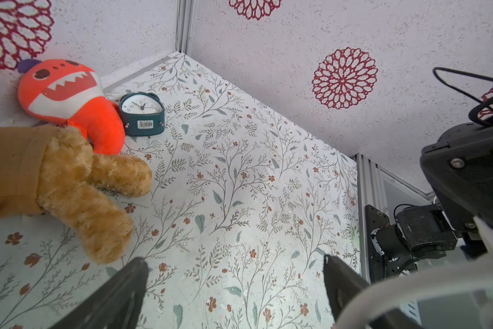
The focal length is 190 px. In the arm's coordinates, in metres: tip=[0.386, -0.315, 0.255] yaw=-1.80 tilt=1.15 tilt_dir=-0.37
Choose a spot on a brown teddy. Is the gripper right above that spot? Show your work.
Brown teddy: pixel (44, 167)
Spot straight below the gripper: (190, 299)
Offset right in the image ≈ -0.197 m
Offset up in the image ≈ 0.108 m
Image right, in the arm's axes = (cos(yaw), sin(yaw)) = (cos(-1.80), sin(-1.80)) = (-0.227, -0.974)
Image up, in the arm's axes = (-sin(yaw), cos(yaw)) = (0.974, -0.227)
Move = offset right × image right + offset up × image up = -0.197 × (-0.227, -0.974) + 0.108 × (0.974, -0.227) = (0.150, 0.167) m
Target = tip + move = (0.386, -0.315) + (0.150, 0.167) = (0.536, -0.148) m
Length of the move = √(0.150² + 0.167²) = 0.224 m
Lined up (within 0.02 m)? 0.224 ≥ 0.02, so no
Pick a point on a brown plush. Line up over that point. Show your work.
Brown plush: pixel (74, 170)
Spot straight below the gripper: (190, 299)
Offset right in the image ≈ -0.175 m
Offset up in the image ≈ 0.118 m
Image right, in the arm's axes = (cos(yaw), sin(yaw)) = (cos(-1.80), sin(-1.80)) = (-0.227, -0.974)
Image up, in the arm's axes = (-sin(yaw), cos(yaw)) = (0.974, -0.227)
Move = offset right × image right + offset up × image up = -0.175 × (-0.227, -0.974) + 0.118 × (0.974, -0.227) = (0.155, 0.144) m
Target = tip + move = (0.386, -0.315) + (0.155, 0.144) = (0.541, -0.171) m
Length of the move = √(0.155² + 0.144²) = 0.212 m
Lined up to begin with (within 0.02 m)? 0.212 ≥ 0.02, so no
